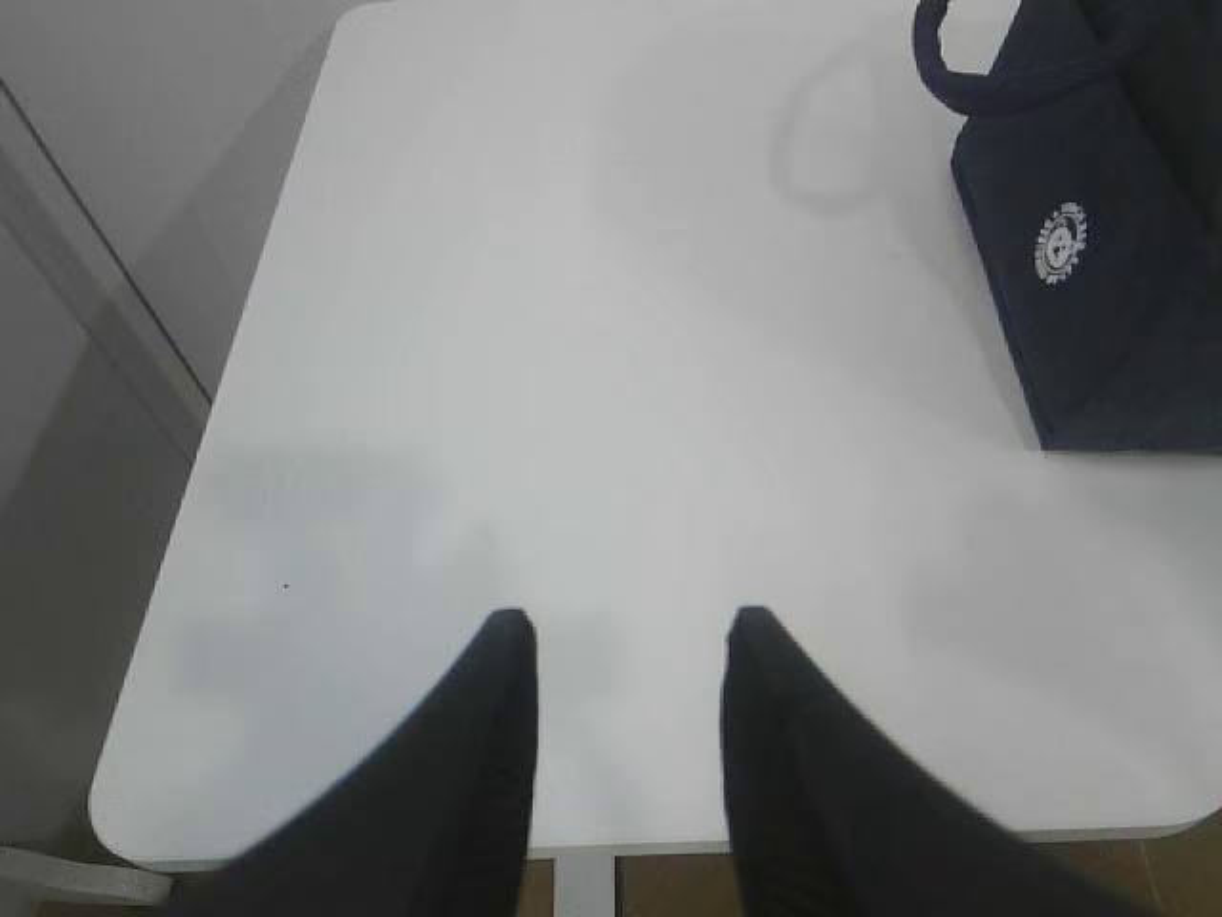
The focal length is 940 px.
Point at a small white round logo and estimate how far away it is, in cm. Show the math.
Location: (1060, 241)
Edge pixels: (1042, 279), (1079, 205)
Size in pixels = sqrt((1079 - 1042)^2 + (279 - 205)^2) = 83 px
Actual size: about 3.1 cm
Depth = focal length * actual size / size in pixels = 940 * 3.1 / 83 = 35.1 cm
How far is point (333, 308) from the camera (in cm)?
45.2
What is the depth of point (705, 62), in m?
0.56
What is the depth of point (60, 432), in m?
0.71
